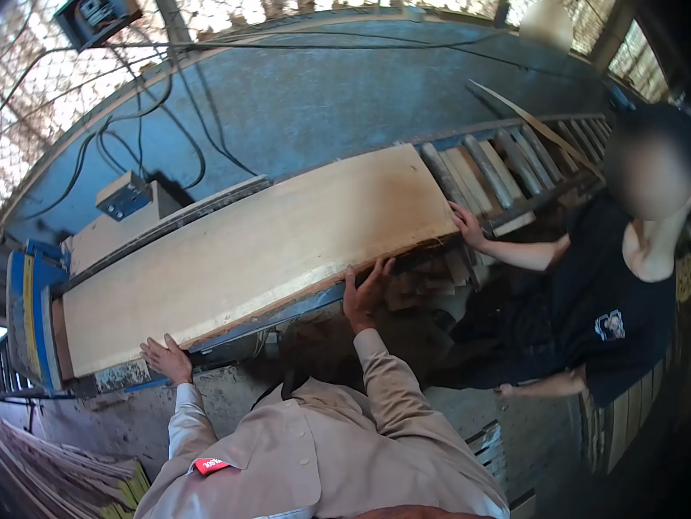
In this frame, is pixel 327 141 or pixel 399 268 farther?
pixel 327 141

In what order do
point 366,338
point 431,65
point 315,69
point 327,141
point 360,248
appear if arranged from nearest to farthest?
point 366,338
point 360,248
point 315,69
point 431,65
point 327,141

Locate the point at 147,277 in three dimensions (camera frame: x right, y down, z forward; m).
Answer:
(-0.597, 0.054, 0.638)

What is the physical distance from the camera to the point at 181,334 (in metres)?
0.588

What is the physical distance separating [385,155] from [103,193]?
956 mm

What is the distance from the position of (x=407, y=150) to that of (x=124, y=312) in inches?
40.41

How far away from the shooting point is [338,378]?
131.0 centimetres

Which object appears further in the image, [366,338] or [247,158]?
[247,158]

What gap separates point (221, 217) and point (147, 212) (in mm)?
375

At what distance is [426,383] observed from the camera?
4.313ft

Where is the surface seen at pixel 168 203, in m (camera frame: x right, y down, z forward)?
(-0.654, -0.212, 0.810)

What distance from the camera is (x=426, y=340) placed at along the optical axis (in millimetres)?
1484

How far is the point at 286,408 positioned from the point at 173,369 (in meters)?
0.378

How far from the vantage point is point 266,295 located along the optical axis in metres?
0.632

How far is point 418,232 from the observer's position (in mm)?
699

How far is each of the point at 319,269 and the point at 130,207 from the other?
0.713 metres

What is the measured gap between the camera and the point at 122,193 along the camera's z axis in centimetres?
61.5

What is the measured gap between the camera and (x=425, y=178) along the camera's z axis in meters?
0.744

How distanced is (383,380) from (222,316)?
16.43 inches

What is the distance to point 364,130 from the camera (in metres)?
1.309

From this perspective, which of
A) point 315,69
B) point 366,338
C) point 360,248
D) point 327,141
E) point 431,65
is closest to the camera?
point 366,338

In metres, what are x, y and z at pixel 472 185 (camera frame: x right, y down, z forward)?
(0.573, -0.331, 1.059)

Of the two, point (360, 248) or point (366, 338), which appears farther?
point (360, 248)
